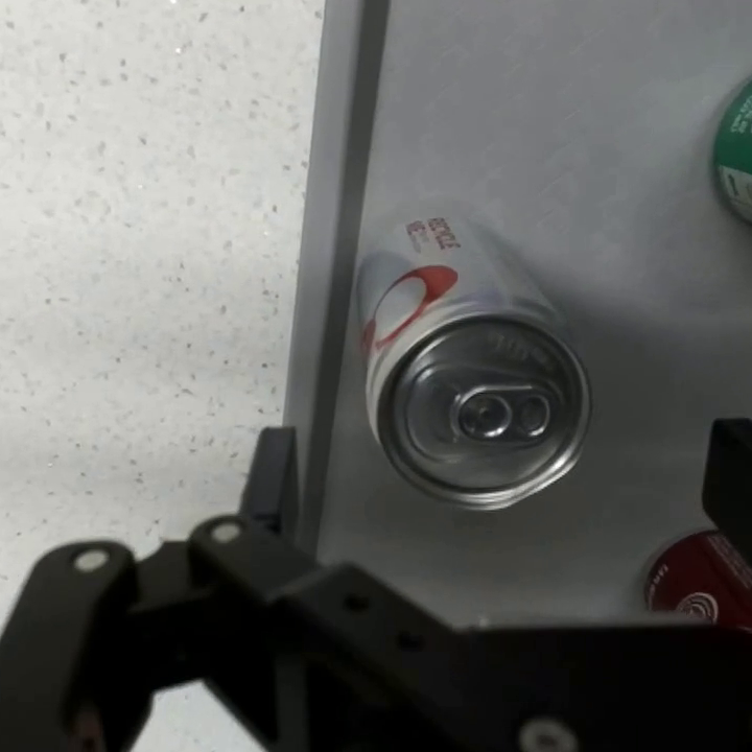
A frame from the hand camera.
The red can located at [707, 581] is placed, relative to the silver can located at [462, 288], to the right in this shot.
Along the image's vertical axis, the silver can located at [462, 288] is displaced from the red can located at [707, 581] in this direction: up.
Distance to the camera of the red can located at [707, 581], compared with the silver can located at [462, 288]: farther.
